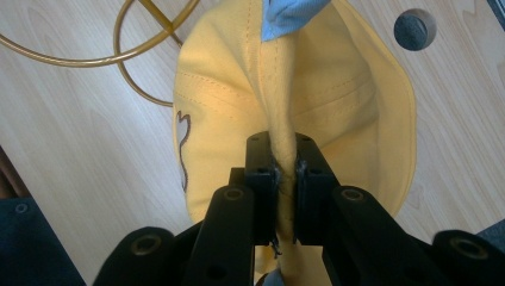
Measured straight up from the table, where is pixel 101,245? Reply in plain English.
Its height is 0 millimeters.

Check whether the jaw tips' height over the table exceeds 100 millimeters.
Yep

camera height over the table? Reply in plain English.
It's 319 millimeters up.

